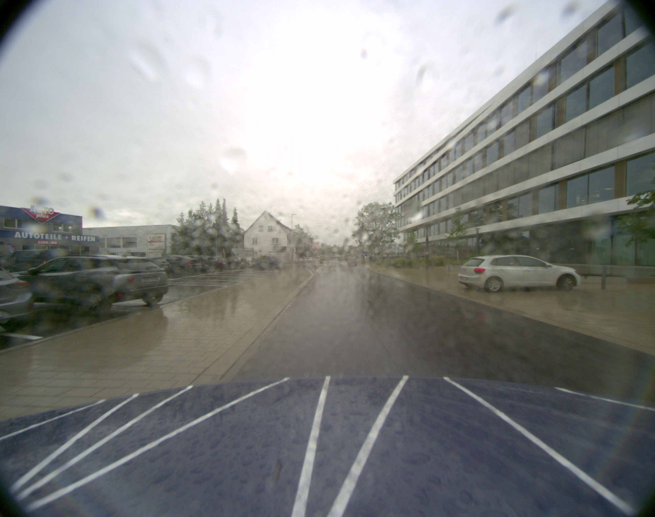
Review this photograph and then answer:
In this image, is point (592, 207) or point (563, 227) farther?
point (563, 227)

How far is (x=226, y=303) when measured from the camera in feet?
27.1

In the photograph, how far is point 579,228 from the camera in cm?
2343

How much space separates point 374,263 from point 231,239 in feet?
112

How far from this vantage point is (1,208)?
32390 millimetres

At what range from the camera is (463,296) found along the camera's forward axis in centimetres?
905

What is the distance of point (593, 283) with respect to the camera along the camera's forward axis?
10.3m

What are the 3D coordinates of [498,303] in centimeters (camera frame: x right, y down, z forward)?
(631, 156, 853)

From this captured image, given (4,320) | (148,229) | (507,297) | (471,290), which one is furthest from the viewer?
(148,229)

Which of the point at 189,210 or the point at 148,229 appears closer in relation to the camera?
the point at 189,210

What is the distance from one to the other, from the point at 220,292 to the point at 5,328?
692 cm

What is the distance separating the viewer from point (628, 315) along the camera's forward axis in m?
5.74

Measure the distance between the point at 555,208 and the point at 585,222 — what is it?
2839 mm

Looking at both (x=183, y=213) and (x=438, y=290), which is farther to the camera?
(x=183, y=213)

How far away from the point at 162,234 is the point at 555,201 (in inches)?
3171

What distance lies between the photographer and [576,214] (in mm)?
22016

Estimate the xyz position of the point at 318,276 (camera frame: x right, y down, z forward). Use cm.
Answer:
(-97, 138, 2130)

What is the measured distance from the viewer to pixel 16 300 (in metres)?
4.38

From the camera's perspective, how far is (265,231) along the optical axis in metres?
51.3

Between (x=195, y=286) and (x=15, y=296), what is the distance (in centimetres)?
829

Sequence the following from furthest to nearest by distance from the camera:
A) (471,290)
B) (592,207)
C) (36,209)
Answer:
1. (36,209)
2. (592,207)
3. (471,290)

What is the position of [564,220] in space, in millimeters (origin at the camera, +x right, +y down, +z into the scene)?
(23718, -4083, 23174)

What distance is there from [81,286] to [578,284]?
51.1 feet
